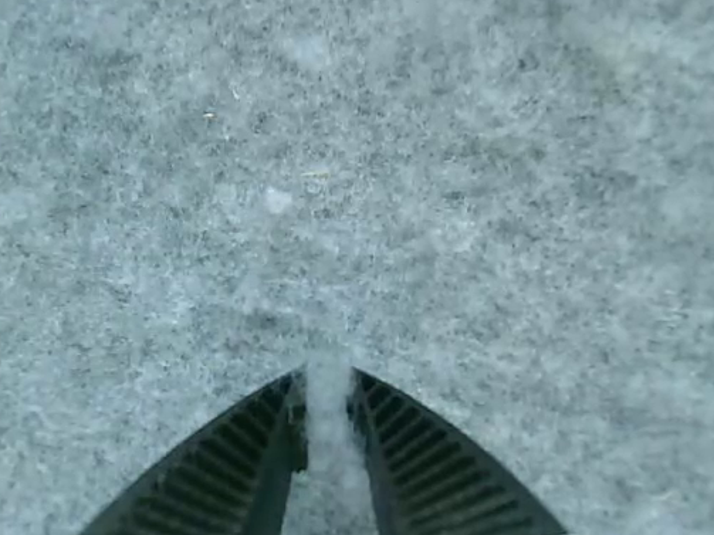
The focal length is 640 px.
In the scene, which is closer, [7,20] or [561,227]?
[561,227]

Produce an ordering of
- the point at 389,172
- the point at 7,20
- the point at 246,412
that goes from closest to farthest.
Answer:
the point at 246,412 → the point at 389,172 → the point at 7,20

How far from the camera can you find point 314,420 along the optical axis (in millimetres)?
135

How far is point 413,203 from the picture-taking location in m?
0.133

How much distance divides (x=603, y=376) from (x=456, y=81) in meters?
0.066

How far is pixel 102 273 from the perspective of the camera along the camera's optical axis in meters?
0.146

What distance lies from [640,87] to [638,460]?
0.234 feet

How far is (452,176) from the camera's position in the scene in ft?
0.434

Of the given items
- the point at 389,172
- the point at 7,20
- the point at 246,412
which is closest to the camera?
the point at 246,412

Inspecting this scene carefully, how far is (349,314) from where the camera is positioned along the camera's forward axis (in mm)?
135

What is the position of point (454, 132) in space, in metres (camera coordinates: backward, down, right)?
(-0.133, -0.028, 0.020)

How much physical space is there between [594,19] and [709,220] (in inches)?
1.76

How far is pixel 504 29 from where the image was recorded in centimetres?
13.2

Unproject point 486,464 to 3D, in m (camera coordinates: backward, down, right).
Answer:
(-0.100, 0.031, 0.020)

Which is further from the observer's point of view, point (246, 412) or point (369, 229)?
point (369, 229)

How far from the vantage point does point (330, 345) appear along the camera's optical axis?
0.135m

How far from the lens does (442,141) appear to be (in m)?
0.133

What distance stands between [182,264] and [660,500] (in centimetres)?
10.8

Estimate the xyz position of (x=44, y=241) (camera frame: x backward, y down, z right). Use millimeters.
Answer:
(-150, -6, -73)

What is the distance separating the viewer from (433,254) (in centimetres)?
13.2

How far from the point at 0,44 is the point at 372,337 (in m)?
0.115

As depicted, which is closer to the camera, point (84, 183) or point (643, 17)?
point (643, 17)
